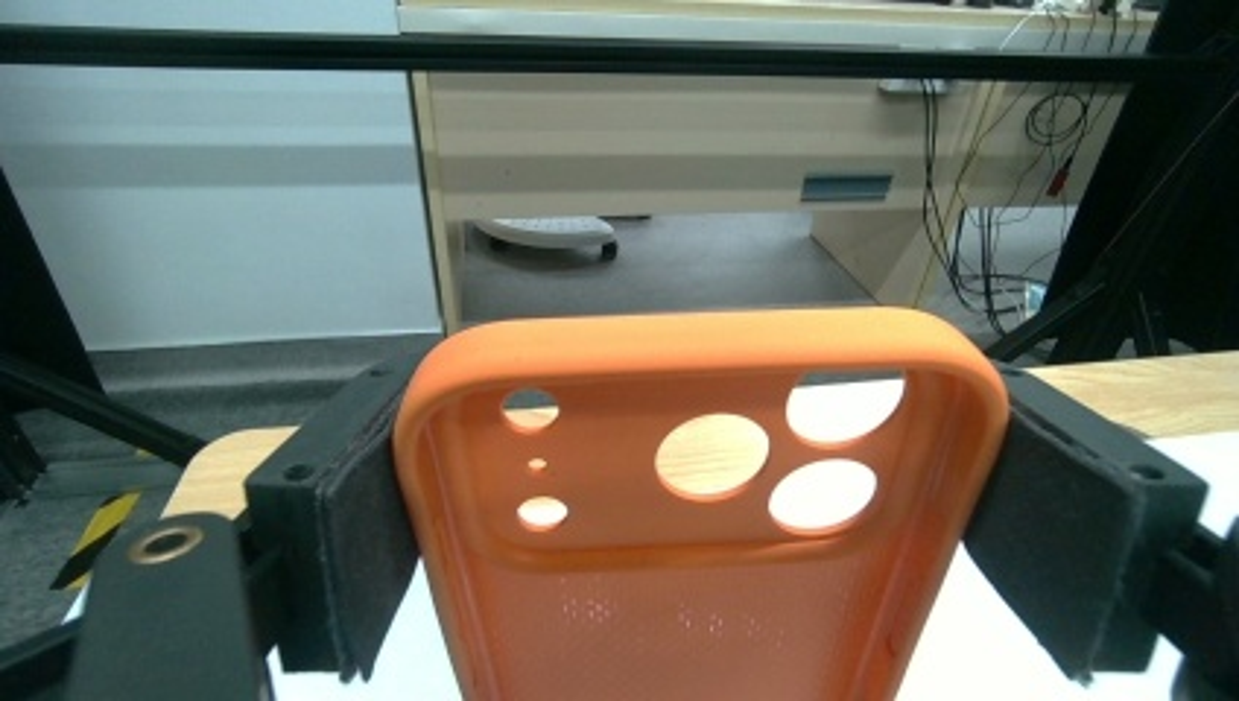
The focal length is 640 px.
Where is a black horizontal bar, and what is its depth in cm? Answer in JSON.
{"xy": [33, 45], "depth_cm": 74.8}
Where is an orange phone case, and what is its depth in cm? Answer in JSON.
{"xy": [629, 582], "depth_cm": 9.0}
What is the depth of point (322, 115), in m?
1.135
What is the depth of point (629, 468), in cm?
8.0
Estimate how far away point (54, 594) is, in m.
0.991
